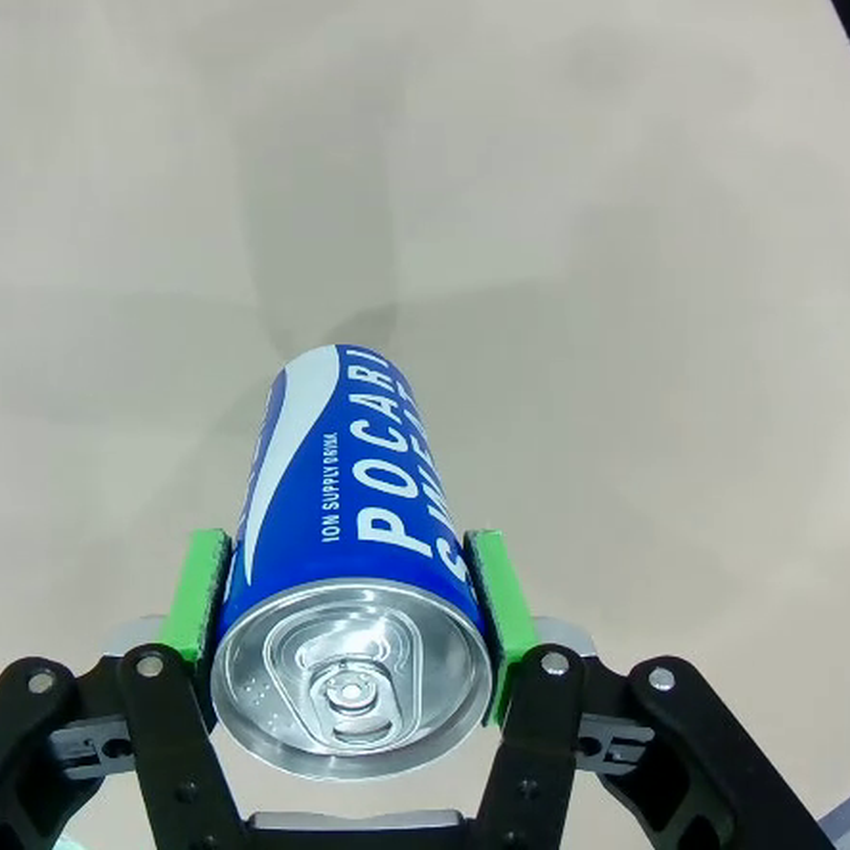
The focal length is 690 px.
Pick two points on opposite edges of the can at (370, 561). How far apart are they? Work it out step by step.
Real span ≈ 4.3 cm
Endpoints: (232, 561), (464, 561)
Span in the image = 464 − 232 = 232 px
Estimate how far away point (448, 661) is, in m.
0.113
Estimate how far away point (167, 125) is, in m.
0.232
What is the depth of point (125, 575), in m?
0.283
